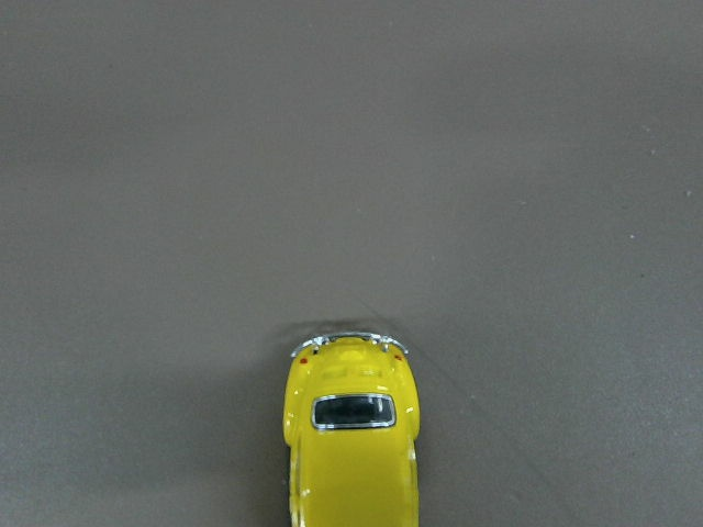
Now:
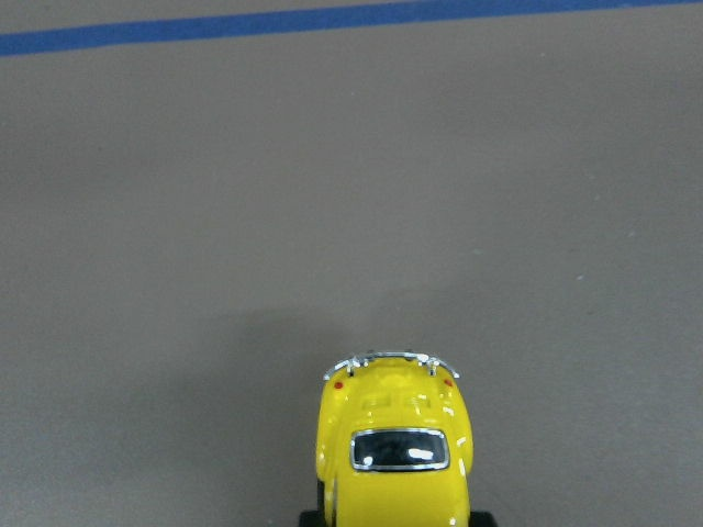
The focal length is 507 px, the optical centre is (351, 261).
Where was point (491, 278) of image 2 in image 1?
[530, 235]
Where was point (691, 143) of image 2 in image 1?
out of view
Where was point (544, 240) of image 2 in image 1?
[589, 198]
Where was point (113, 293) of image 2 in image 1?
[121, 229]
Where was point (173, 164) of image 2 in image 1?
[191, 92]
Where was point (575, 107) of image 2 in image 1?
[630, 55]
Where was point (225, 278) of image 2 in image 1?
[243, 219]
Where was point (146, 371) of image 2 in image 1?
[153, 315]
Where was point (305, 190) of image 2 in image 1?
[335, 129]
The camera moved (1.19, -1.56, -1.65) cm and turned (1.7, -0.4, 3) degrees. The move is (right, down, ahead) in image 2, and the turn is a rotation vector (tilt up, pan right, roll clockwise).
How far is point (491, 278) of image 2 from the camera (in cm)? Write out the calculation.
In image 1: (530, 235)
Lens distortion: small
Without the rotation = (530, 235) rotated by (-1.7, 0.4, -3) degrees = (533, 241)
Disparity in x = 533 - 491 = 42 px
Pixels from centre = 533 - 351 = 182 px
Depth = (focal length * move right - pixels from centre * move ahead) / disparity = (507 * 1.19 - 182 * (-1.65)) / 42 = (603.33 - (-300.3)) / 42 = 903.63 / 42 = 21.5 cm
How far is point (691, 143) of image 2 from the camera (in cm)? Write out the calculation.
In image 1: out of view, so can't triangulate
Depth by eye: about 22.4 cm
